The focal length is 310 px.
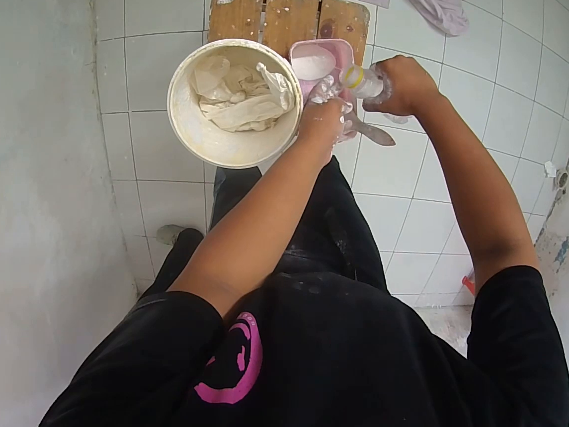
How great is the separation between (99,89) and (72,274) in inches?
28.43

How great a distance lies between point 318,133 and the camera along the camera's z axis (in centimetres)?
37.2

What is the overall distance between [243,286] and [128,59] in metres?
1.043

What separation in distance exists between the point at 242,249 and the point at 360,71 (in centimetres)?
30.9

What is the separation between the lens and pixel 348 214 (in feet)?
2.125

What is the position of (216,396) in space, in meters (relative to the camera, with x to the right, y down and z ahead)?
(-0.042, 0.122, 0.174)

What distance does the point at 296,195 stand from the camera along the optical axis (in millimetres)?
364

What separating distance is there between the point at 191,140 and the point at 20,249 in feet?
2.068

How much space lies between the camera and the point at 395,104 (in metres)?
0.399

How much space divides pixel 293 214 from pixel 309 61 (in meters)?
0.327

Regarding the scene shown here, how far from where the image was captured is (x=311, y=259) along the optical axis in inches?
20.20

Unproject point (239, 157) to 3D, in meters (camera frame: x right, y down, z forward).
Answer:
(-0.070, -0.090, 0.480)

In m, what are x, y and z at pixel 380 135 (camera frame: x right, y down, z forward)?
(0.158, -0.125, 0.469)

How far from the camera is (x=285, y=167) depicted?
359 mm

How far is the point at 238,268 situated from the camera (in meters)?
0.316

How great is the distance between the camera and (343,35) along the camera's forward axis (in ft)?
1.650

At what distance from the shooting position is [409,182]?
1.273 metres
